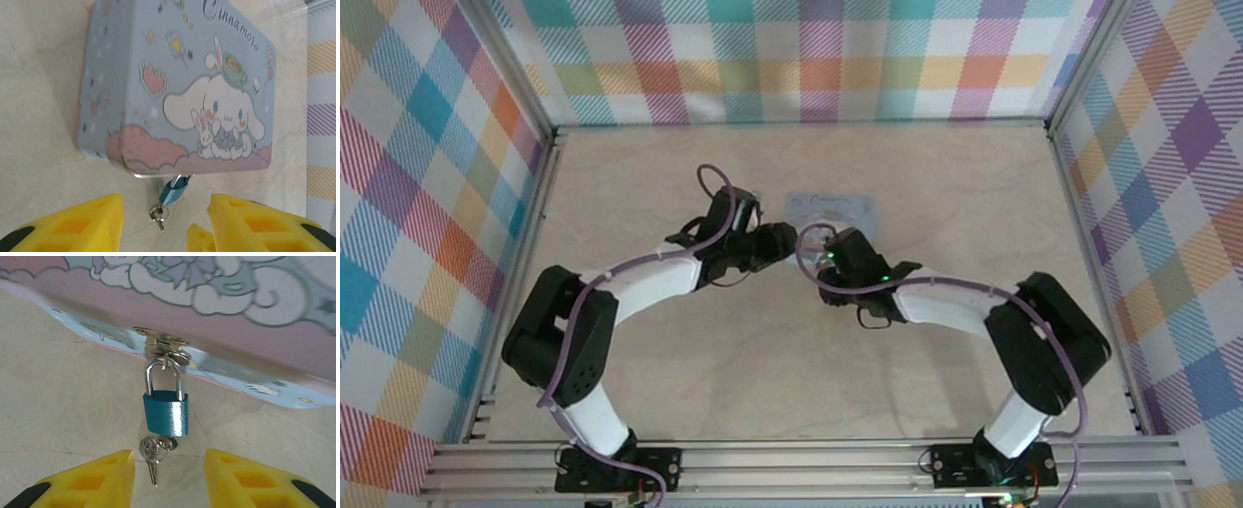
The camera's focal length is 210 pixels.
Going 10 cm along the direction the fingers point: short of the key seen at <157, 215> still?
No
Going 20 cm along the direction the fingers point: short of the padlock seen at <175, 190> still?
No
To center the key seen at <157, 215> on the gripper's axis, what sideways and vertical motion is required?
0.8 cm to the left and 9.8 cm down to line up with the key seen at <157, 215>.
